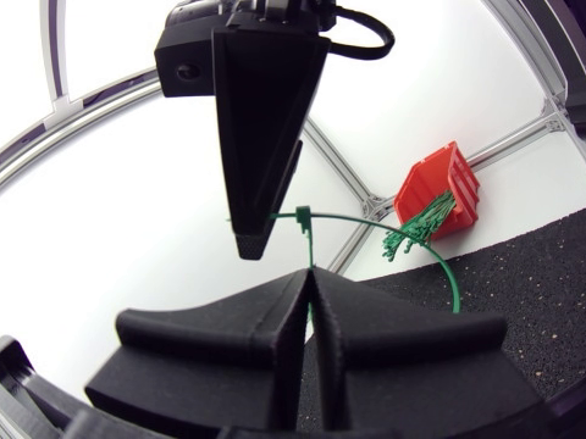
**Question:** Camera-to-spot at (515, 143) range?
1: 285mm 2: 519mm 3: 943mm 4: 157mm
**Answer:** 2

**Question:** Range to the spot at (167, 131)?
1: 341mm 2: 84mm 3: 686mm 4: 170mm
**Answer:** 3

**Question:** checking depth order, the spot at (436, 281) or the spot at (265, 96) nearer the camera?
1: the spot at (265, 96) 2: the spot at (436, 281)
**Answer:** 1

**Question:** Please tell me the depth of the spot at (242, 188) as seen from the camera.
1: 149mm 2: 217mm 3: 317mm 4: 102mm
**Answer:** 4

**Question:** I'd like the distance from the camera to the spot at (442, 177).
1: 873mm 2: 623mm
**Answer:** 2

